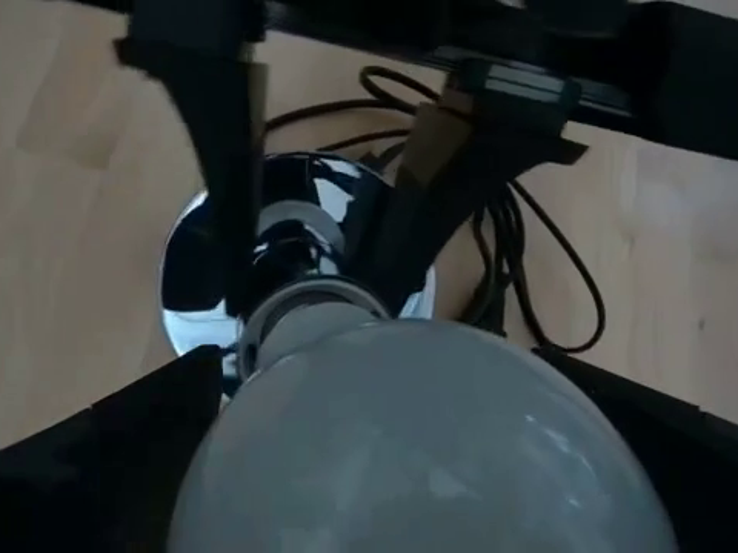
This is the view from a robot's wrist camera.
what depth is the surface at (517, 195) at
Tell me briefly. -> About 30.0 cm from the camera.
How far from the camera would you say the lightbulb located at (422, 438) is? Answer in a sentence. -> The camera is 5.9 cm from the lightbulb located at (422, 438).
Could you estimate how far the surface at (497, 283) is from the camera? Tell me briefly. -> 28.1 cm.
